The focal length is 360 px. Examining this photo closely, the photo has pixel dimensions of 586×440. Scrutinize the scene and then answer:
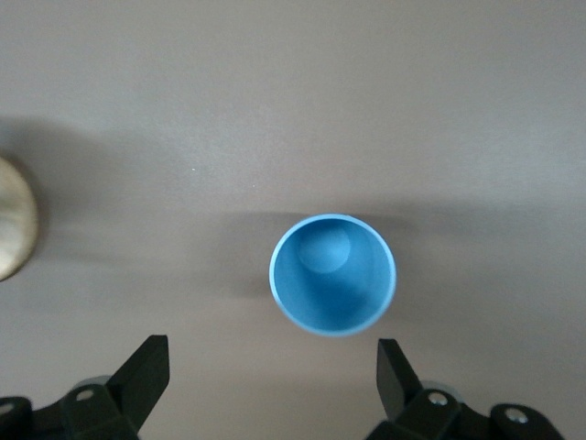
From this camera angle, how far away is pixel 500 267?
32.2 centimetres

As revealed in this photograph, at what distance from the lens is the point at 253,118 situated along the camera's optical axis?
12.30 inches

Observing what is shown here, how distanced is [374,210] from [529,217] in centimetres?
14.0

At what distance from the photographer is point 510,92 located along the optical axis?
0.305 m

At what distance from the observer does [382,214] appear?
0.319m

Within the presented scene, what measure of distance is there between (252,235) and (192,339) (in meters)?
0.116

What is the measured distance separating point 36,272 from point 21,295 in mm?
28

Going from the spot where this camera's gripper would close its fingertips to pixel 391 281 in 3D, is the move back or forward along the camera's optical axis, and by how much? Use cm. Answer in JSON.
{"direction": "forward", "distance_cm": 5.9}

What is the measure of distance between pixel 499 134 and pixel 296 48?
19.3 centimetres

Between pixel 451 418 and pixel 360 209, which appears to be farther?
pixel 360 209

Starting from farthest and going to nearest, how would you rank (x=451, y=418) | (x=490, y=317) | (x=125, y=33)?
(x=490, y=317) → (x=125, y=33) → (x=451, y=418)

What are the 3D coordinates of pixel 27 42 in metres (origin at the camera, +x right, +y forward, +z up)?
(-0.234, 0.309, 0.159)

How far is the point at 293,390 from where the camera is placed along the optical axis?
34.0 centimetres

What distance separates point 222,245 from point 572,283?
323 millimetres

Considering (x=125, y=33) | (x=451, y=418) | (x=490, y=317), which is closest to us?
(x=451, y=418)

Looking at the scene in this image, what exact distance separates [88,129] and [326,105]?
0.214 metres

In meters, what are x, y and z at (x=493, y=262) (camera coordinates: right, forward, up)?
(0.181, 0.322, -0.035)

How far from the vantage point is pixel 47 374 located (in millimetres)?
344

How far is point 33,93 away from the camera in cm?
31.4

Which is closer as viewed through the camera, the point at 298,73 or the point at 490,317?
the point at 298,73

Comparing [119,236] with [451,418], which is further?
[119,236]

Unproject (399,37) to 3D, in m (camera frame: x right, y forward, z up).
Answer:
(0.089, 0.302, 0.160)

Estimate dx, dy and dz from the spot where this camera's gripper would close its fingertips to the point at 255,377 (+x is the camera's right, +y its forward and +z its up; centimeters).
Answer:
(-2.8, 17.5, -8.5)

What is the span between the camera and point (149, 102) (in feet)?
1.025

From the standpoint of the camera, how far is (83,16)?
1.001ft

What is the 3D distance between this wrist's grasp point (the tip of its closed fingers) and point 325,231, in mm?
171

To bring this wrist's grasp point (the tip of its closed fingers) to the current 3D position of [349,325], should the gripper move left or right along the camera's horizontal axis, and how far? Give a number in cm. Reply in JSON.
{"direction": "right", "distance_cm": 4.5}
